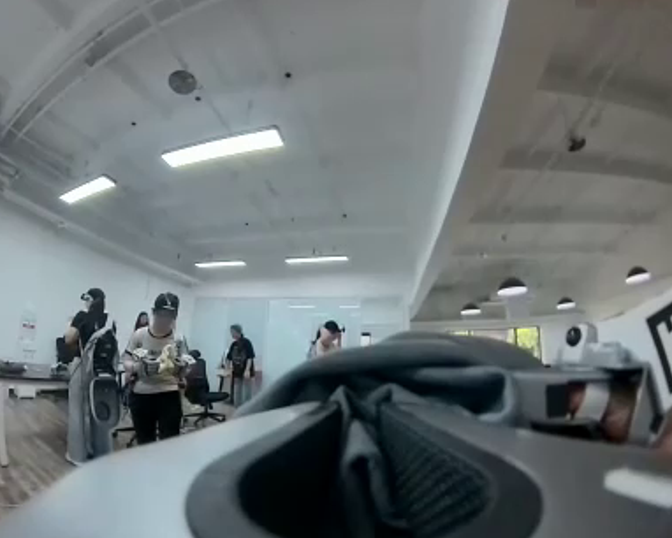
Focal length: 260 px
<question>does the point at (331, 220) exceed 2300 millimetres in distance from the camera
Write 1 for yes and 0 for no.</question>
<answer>1</answer>
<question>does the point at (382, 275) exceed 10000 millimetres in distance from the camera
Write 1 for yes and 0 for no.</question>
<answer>0</answer>
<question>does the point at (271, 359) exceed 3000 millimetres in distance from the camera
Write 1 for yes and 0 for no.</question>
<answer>1</answer>
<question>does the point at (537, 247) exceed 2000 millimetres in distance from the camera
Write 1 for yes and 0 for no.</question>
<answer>1</answer>
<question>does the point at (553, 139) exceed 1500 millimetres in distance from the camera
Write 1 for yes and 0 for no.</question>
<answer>1</answer>
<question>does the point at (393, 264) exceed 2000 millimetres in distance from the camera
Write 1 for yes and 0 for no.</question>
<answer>1</answer>
